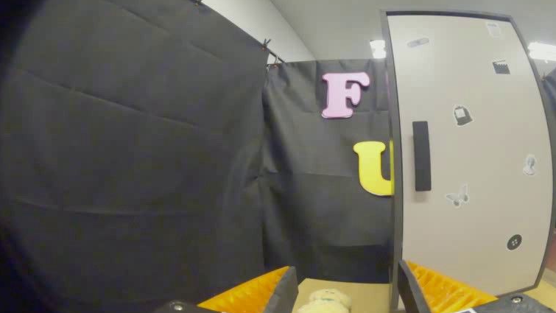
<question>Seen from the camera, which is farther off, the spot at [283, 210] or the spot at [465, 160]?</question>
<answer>spot at [283, 210]</answer>
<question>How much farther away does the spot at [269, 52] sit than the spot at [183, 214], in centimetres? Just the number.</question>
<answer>66.0</answer>
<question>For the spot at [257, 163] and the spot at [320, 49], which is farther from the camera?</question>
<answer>spot at [320, 49]</answer>
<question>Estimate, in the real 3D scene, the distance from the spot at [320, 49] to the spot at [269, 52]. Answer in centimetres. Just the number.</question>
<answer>214.8</answer>
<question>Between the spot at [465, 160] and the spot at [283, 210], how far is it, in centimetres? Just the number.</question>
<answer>94.0</answer>
